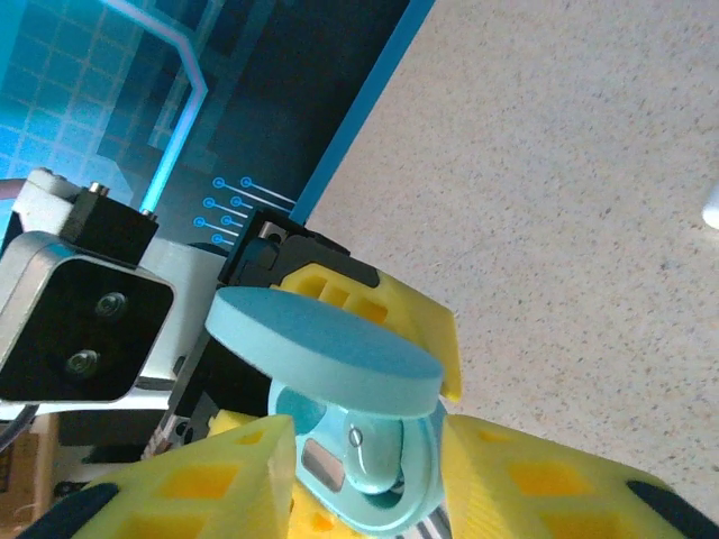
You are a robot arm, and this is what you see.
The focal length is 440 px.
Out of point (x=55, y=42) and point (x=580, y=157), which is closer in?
point (x=580, y=157)
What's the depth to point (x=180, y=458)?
about 0.071 m
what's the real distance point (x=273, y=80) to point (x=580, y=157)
about 0.450 m
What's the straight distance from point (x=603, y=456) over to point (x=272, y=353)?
about 0.329 m
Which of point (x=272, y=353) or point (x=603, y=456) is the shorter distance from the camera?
point (x=272, y=353)
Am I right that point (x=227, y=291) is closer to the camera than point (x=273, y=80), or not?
yes
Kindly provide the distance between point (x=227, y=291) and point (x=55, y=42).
about 0.595 m
